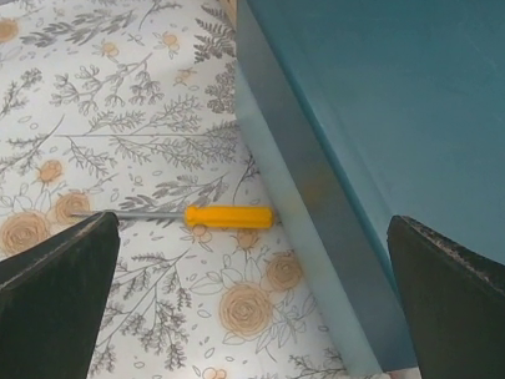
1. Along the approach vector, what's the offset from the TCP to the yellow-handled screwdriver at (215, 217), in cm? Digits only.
12.9
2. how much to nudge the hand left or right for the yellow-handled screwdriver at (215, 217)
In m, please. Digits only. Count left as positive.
0.032
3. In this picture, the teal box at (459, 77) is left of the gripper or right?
right
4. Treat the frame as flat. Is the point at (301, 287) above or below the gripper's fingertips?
below
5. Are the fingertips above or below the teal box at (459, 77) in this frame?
below
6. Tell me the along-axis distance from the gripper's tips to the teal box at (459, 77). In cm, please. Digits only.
12.8
